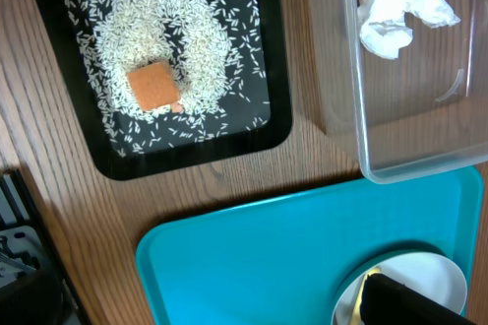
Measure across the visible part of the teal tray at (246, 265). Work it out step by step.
Real span: about 41.6 cm
Edges: (149, 305), (475, 236)
Span in the image = sqrt((475 - 149)^2 + (305 - 236)^2) = 333 px
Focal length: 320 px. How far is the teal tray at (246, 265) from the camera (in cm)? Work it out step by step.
Depth = focal length * real span / span in the image = 320 * 41.6 / 333 = 40.0 cm
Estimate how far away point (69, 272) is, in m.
0.374
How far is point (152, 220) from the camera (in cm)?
36.0
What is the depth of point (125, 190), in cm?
34.4
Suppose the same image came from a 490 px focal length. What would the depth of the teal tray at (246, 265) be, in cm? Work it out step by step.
Depth = focal length * real span / span in the image = 490 * 41.6 / 333 = 61.2 cm
